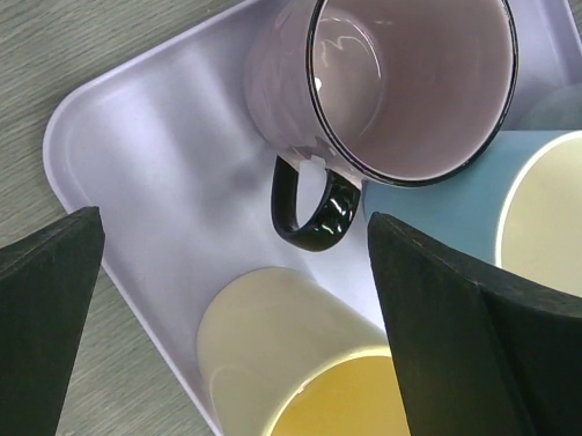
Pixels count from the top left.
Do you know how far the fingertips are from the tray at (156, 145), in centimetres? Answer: About 9cm.
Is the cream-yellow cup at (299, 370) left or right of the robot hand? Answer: Right.
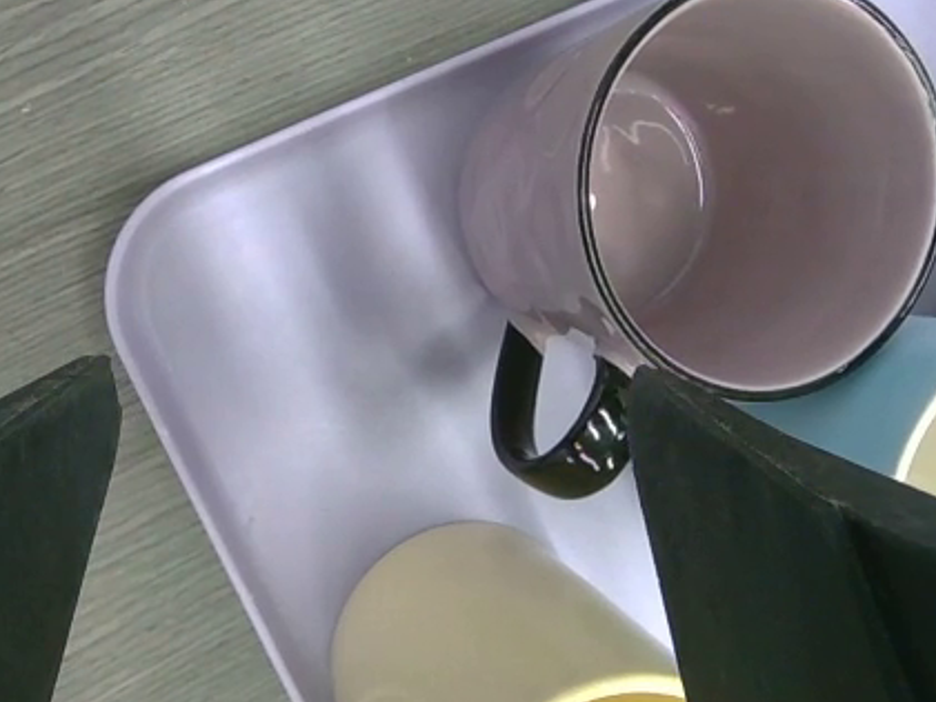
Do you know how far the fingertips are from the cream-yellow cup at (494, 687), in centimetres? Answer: About 7cm.
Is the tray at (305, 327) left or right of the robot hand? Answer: Left.
